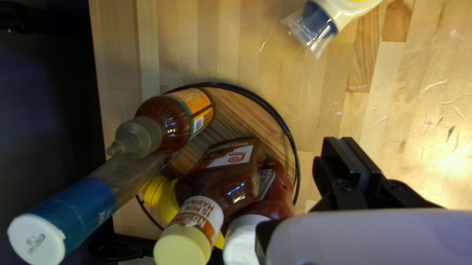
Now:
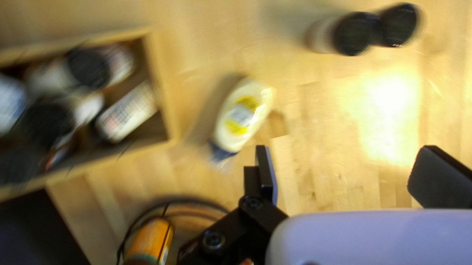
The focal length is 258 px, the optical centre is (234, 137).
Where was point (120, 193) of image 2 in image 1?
[167, 56]
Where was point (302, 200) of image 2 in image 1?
[385, 148]
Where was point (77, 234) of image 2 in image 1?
[103, 91]
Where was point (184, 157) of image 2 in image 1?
[259, 31]
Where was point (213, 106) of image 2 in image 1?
out of view
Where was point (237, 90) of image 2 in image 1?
out of view
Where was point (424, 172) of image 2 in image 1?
on the gripper
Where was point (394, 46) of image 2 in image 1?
out of view
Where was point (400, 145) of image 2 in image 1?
out of view
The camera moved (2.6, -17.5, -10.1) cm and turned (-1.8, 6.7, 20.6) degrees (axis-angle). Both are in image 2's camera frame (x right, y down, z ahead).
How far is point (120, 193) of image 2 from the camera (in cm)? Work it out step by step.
In image 1: (167, 56)
Lens distortion: small
With the camera's turn undone = (167, 56) rotated by (1.8, -6.7, -20.6) degrees = (106, 79)
Shift in y = 79 − 193 = -114 px
Pixels from centre = 79 − 137 = -58 px
Depth = (focal length × move down − pixels from centre × move ahead) / shift = (258 × (-17.5) − (-58) × (-10.1)) / (-114) = (-4515 − 585.8) / (-114) = -5100.8 / (-114) = 44.7 cm
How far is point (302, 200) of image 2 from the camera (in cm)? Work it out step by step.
In image 1: (385, 148)
Lens distortion: small
With the camera's turn undone = (385, 148) rotated by (1.8, -6.7, -20.6) degrees = (341, 94)
Shift in y = 94 − 200 = -106 px
Pixels from centre = 94 − 137 = -43 px
Depth = (focal length × move down − pixels from centre × move ahead) / shift = (258 × (-17.5) − (-43) × (-10.1)) / (-106) = (-4515 − 434.3) / (-106) = -4949.3 / (-106) = 46.7 cm
